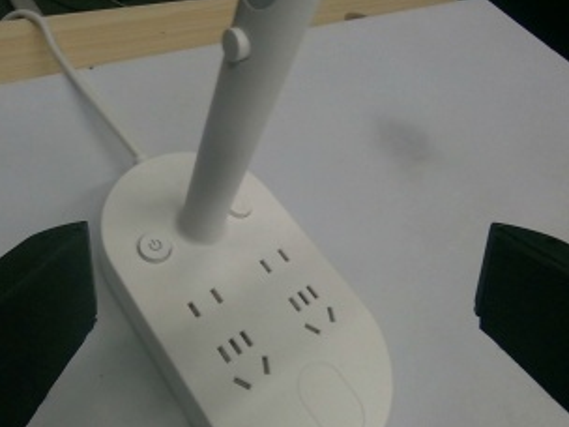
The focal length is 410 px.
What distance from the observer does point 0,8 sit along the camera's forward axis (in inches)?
47.88

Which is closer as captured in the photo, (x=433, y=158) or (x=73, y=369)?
(x=73, y=369)

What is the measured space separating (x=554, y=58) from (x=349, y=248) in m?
0.477

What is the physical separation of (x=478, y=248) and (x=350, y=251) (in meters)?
0.110

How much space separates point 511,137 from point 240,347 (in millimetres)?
368

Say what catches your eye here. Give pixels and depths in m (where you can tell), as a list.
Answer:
- white cord (79, 79)
- round power button (154, 248): 0.190 m
- slanted stem (234, 145): 0.150 m

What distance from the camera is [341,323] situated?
0.675 ft

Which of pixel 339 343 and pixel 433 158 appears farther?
pixel 433 158

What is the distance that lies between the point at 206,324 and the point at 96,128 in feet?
0.516

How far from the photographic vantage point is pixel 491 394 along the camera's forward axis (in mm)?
254

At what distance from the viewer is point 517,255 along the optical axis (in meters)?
0.083

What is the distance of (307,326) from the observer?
0.198 metres

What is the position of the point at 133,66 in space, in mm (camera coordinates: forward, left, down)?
(299, 115, -112)

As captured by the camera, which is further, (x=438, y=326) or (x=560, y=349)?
(x=438, y=326)

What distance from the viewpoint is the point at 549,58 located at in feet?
1.824

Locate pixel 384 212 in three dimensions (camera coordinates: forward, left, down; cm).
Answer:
(30.6, -7.3, -0.1)

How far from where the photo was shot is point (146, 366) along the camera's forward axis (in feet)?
0.633

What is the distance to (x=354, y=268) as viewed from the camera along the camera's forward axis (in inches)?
10.61
